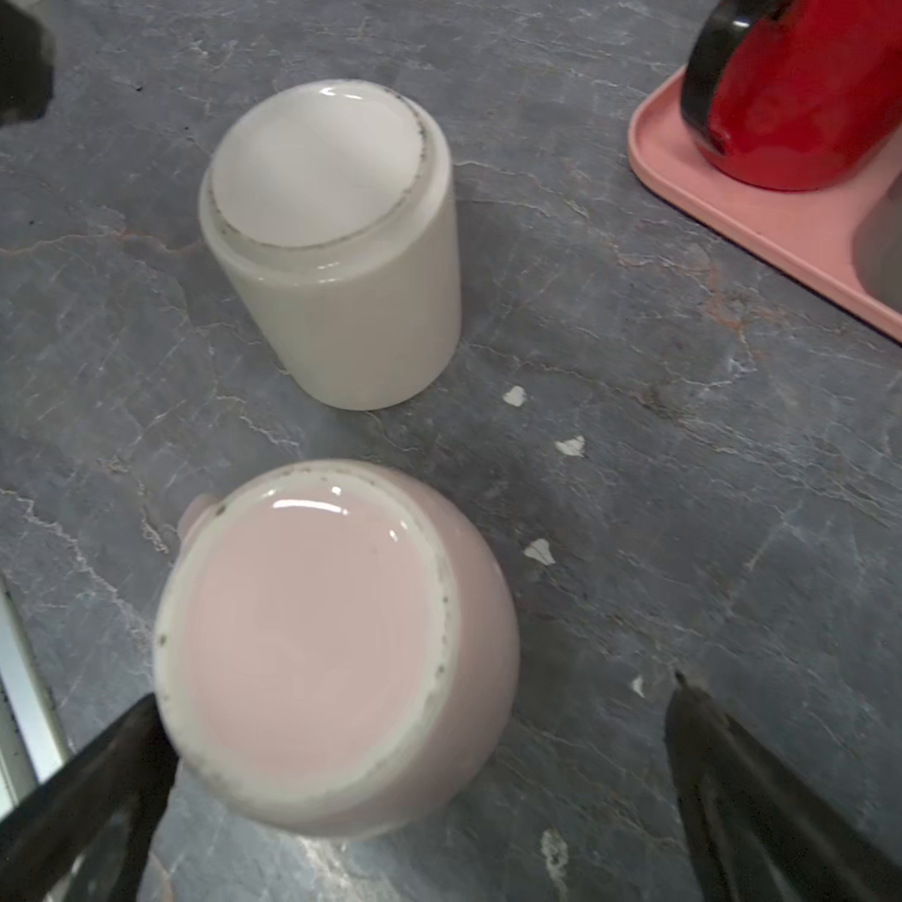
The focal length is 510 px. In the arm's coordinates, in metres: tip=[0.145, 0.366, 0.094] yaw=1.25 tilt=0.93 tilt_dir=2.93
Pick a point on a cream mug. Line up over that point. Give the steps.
Cream mug: pixel (337, 640)
Spot straight below the gripper: (413, 724)
Offset right in the image: about -0.010 m
Offset up in the image: about 0.012 m
Image right, in the arm's axes = (cos(yaw), sin(yaw)) = (cos(1.25), sin(1.25)) = (0.315, 0.949)
Image up, in the arm's axes = (-sin(yaw), cos(yaw)) = (-0.949, 0.315)
Move = offset right * image right + offset up * image up = -0.010 * (0.315, 0.949) + 0.012 * (-0.949, 0.315) = (-0.015, -0.006) m
Goal = tip + move = (0.145, 0.366) + (-0.015, -0.006) = (0.130, 0.360) m
Distance to move = sqrt((-0.015)^2 + (-0.006)^2) = 0.016 m
Lined up already (within 0.02 m)? 0.016 < 0.02, so yes
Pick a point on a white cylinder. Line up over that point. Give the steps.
White cylinder: pixel (327, 192)
Spot straight below the gripper: (413, 724)
Offset right in the image: about -0.026 m
Offset up in the image: about 0.133 m
Image right, in the arm's axes = (cos(yaw), sin(yaw)) = (cos(1.25), sin(1.25)) = (0.315, 0.949)
Image up, in the arm's axes = (-sin(yaw), cos(yaw)) = (-0.949, 0.315)
Move = offset right * image right + offset up * image up = -0.026 * (0.315, 0.949) + 0.133 * (-0.949, 0.315) = (-0.134, 0.017) m
Goal = tip + move = (0.145, 0.366) + (-0.134, 0.017) = (0.011, 0.383) m
Distance to move = sqrt((-0.134)^2 + 0.017^2) = 0.135 m
Lined up already (within 0.02 m)? 0.135 >= 0.02, so no
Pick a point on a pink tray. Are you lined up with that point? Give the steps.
Pink tray: pixel (798, 230)
Spot straight below the gripper: (413, 724)
Offset right in the image: about 0.157 m
Offset up in the image: about 0.174 m
Image right, in the arm's axes = (cos(yaw), sin(yaw)) = (cos(1.25), sin(1.25)) = (0.315, 0.949)
Image up, in the arm's axes = (-sin(yaw), cos(yaw)) = (-0.949, 0.315)
Move = offset right * image right + offset up * image up = 0.157 * (0.315, 0.949) + 0.174 * (-0.949, 0.315) = (-0.116, 0.204) m
Goal = tip + move = (0.145, 0.366) + (-0.116, 0.204) = (0.029, 0.570) m
Distance to move = sqrt((-0.116)^2 + 0.204^2) = 0.235 m
Lined up (within 0.02 m)? 0.235 >= 0.02, so no
